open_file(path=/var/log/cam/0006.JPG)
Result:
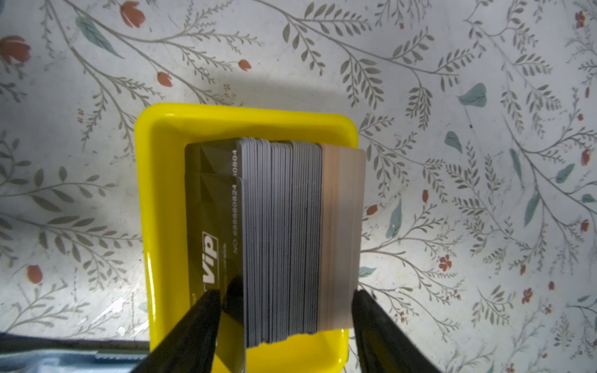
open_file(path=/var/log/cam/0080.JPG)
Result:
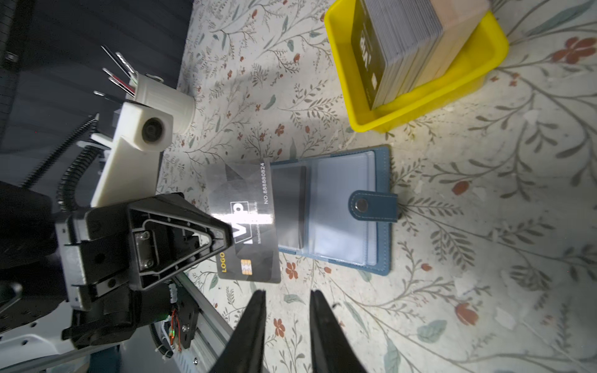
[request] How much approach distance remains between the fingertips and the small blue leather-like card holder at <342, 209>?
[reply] 0.106 m
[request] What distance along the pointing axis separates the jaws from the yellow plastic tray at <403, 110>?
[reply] 0.091 m
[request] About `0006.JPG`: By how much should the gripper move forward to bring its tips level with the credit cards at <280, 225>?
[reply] 0.009 m
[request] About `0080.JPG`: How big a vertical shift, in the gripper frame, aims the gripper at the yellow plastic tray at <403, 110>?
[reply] 0.065 m up
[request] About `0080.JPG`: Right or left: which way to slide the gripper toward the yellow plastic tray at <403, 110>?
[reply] Right
